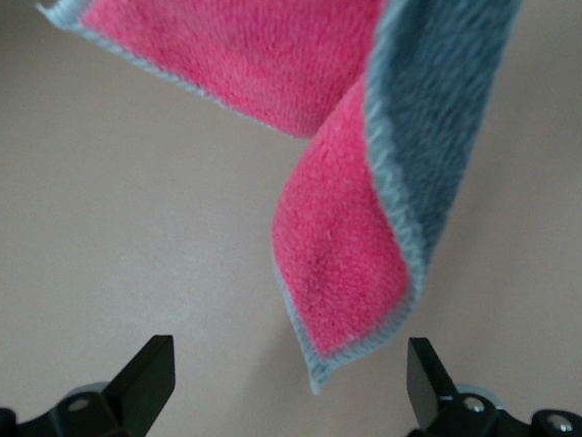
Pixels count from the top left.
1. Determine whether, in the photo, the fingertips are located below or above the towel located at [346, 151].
below
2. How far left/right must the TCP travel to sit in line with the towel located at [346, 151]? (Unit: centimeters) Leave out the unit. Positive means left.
-1.8
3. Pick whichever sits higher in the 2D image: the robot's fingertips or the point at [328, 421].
the robot's fingertips
